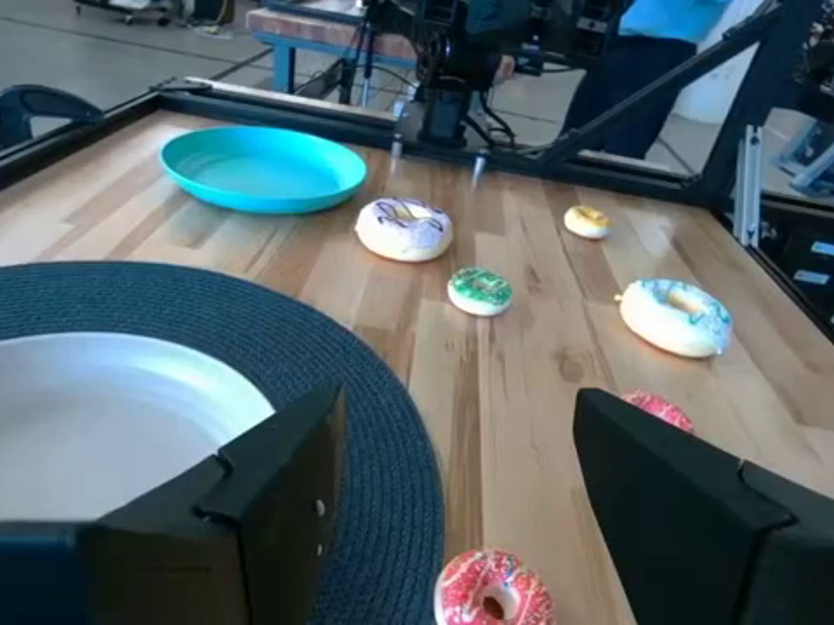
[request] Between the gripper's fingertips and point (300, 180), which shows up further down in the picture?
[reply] the gripper's fingertips
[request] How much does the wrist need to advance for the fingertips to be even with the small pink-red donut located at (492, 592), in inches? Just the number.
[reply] 3.3
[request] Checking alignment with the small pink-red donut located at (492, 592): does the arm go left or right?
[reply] right
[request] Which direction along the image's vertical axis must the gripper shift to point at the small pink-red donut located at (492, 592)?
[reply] down
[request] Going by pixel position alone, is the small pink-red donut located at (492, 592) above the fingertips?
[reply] no
